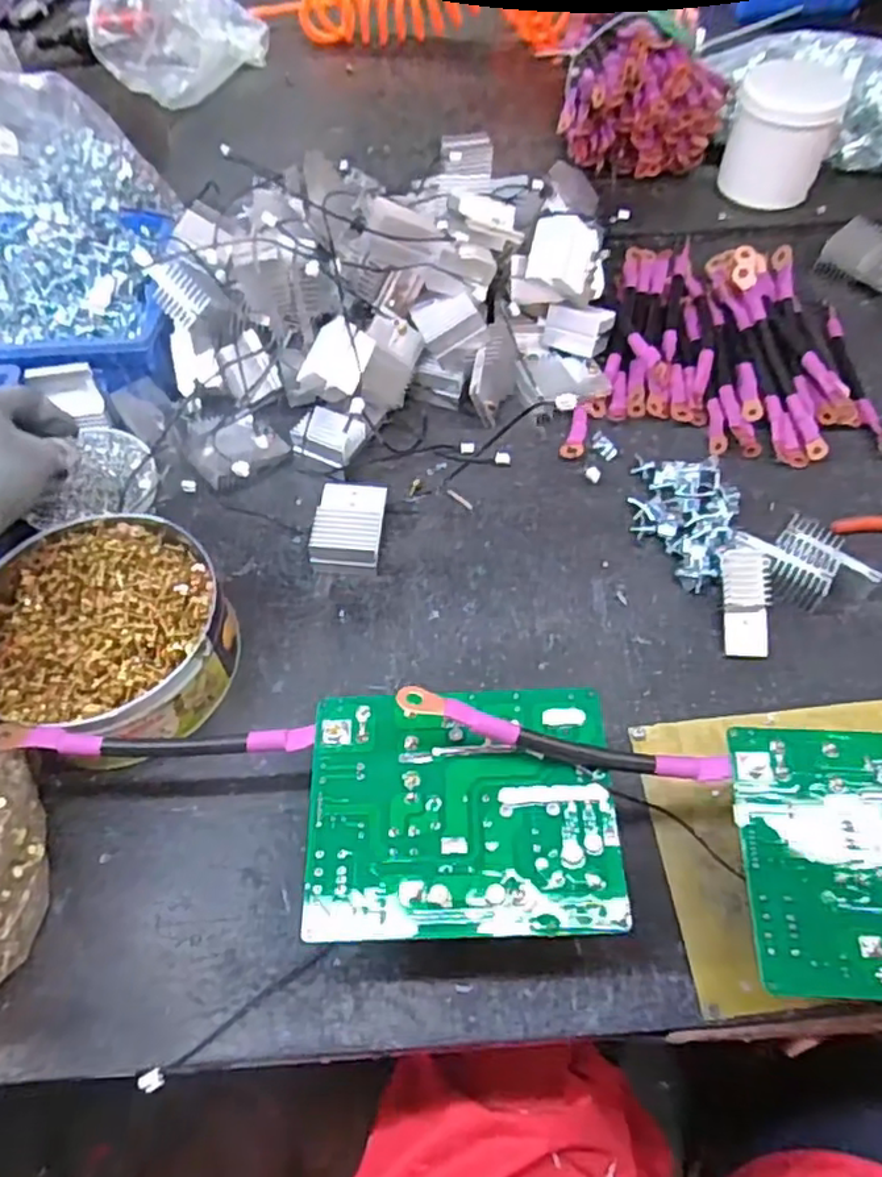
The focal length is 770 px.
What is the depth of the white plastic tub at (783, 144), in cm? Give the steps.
Opposite edges: (806, 60), (756, 210)
Real size ≈ 15.9 cm
Size in pixels = sqrt((806 - 756)^2 + (210 - 60)^2) = 158 px
Depth = focal length * real size / size in pixels = 770 * 15.9 / 158 = 77.5 cm
